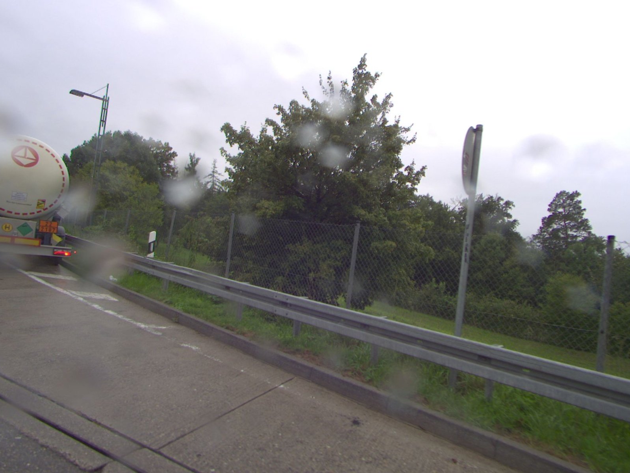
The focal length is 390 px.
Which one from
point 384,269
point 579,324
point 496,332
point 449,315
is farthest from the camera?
point 449,315

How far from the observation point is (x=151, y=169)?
144 ft

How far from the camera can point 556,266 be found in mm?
60074

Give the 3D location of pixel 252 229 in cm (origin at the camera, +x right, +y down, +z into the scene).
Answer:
(-218, -24, 1361)

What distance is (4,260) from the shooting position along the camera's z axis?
11.1 meters

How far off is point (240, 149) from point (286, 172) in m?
2.10

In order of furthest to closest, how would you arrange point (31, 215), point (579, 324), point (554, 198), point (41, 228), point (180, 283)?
point (554, 198)
point (579, 324)
point (41, 228)
point (31, 215)
point (180, 283)

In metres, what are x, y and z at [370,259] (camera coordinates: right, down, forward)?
(1.87, 0.77, 13.17)

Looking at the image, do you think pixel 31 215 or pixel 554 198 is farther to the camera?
pixel 554 198

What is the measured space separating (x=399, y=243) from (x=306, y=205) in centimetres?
392

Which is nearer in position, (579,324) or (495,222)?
(579,324)

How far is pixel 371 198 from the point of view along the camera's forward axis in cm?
1502

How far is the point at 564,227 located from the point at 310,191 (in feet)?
190

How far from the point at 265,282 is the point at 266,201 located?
3.04 m

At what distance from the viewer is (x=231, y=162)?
13.0 m

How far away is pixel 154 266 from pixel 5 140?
17.3 feet

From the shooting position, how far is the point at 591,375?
27.0m

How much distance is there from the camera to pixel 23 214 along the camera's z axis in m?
9.68

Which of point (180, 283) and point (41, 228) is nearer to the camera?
point (180, 283)

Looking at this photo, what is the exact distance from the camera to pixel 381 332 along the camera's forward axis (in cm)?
3362

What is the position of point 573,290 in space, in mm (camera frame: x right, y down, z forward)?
(22658, 4546, 34210)

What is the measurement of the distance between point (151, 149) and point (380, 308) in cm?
3521

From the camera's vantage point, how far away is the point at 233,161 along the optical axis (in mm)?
12869
